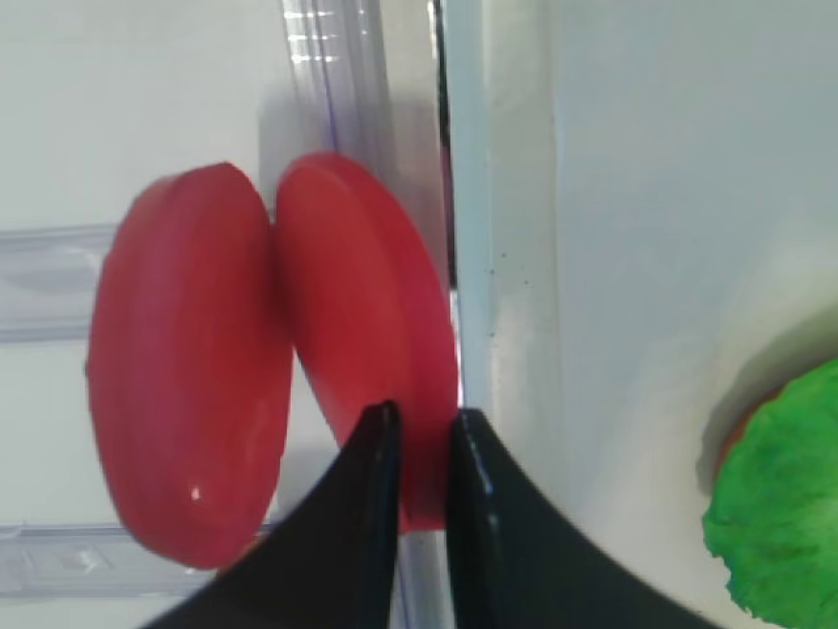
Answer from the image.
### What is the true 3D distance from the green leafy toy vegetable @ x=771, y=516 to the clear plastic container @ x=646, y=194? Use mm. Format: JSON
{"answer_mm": 99}

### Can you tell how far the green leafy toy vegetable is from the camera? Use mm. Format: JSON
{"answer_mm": 180}

